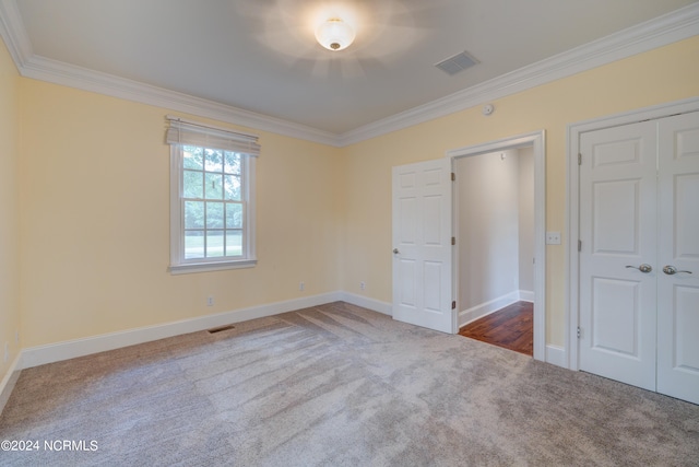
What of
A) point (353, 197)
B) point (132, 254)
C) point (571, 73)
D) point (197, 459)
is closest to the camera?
point (197, 459)

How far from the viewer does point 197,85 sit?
3250mm

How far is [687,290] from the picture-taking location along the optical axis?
222cm

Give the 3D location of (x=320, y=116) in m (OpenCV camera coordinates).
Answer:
(-0.40, -1.60, 4.16)

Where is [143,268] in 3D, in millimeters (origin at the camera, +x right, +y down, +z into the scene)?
(-2278, 387, 3352)

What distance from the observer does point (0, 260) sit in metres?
2.21

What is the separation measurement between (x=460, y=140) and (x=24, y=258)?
14.7 feet

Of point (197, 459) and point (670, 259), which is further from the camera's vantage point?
point (670, 259)

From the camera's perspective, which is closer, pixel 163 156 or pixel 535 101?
pixel 535 101

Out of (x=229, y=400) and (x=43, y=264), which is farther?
(x=43, y=264)

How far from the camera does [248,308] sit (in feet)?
13.6

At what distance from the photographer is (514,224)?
5.14m

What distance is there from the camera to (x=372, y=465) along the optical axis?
164 centimetres

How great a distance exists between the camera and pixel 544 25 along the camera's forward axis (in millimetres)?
2283

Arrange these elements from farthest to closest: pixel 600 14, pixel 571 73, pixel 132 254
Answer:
pixel 132 254
pixel 571 73
pixel 600 14

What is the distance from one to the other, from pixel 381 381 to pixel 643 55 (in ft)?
10.9

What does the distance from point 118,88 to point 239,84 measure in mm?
1236

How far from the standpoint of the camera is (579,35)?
2.40 metres

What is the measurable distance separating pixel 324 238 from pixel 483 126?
2.82 m

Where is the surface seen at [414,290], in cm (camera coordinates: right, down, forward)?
(85, 75, 398)

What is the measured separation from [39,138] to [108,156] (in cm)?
51

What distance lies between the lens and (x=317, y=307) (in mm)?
4723

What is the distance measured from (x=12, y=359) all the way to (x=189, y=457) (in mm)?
2044
